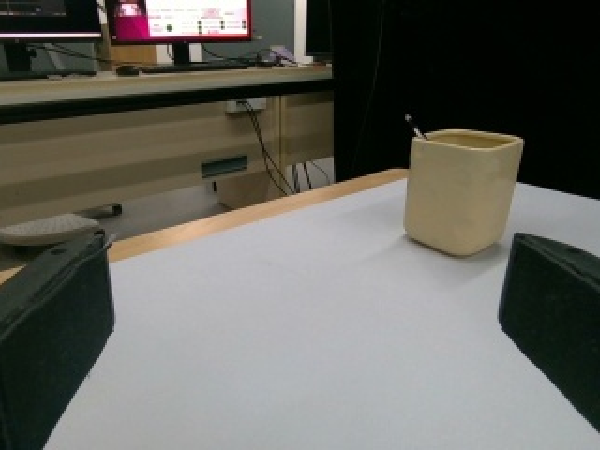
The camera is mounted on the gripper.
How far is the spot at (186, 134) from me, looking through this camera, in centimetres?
145.6 centimetres
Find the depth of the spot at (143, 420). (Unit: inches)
8.9 inches
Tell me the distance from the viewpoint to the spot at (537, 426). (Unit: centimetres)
23.5 centimetres
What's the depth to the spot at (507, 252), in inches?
16.9 inches
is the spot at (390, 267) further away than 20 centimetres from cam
yes
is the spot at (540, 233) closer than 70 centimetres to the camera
yes
